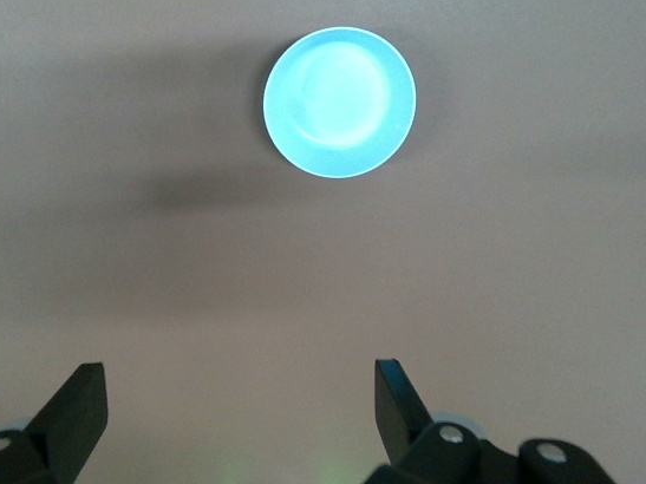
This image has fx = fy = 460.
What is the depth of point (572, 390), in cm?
50.0
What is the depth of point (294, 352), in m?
0.507
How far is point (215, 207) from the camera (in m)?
0.448
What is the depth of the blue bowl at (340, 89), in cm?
36.6
